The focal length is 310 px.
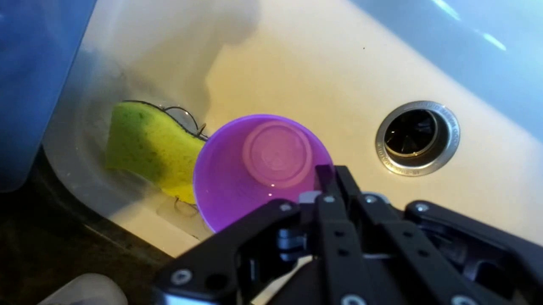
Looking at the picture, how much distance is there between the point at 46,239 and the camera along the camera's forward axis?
29.6 centimetres

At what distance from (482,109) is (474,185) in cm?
11.7

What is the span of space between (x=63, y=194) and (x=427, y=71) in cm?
43.8

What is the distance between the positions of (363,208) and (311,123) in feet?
1.106

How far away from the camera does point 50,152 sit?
11.38 inches

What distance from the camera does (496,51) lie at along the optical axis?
0.384 m

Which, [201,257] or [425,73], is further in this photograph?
[425,73]

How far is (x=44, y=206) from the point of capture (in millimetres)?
284

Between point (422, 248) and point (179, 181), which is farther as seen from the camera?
point (179, 181)

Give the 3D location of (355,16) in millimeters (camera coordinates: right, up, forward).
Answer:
(102, 172, 390)

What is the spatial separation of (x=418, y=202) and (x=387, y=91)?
0.332 meters

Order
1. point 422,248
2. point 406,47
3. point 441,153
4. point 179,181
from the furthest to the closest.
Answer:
1. point 441,153
2. point 406,47
3. point 179,181
4. point 422,248

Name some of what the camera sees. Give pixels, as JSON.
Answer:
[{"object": "purple cup", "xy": [254, 169]}]

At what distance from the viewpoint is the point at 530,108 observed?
1.333 ft

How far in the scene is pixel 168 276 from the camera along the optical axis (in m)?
0.085

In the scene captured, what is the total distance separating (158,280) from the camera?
0.083 metres

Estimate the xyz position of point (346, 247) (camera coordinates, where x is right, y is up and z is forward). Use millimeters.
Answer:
(21, -27, 91)

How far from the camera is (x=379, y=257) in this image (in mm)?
96
